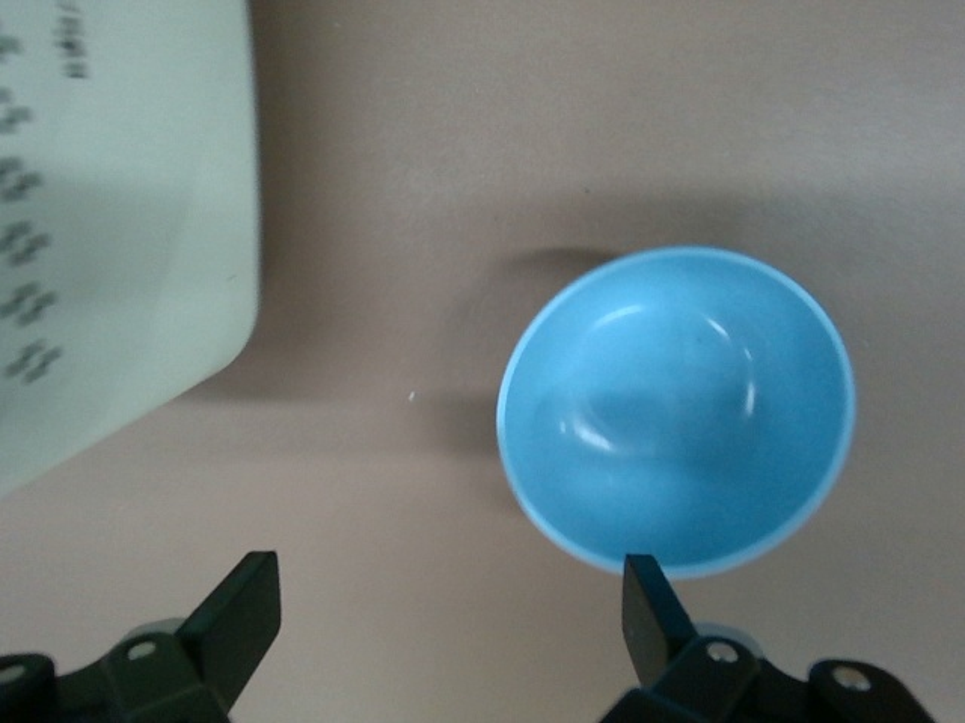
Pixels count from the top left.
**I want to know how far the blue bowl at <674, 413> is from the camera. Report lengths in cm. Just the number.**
27

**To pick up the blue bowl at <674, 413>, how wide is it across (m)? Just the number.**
0.14

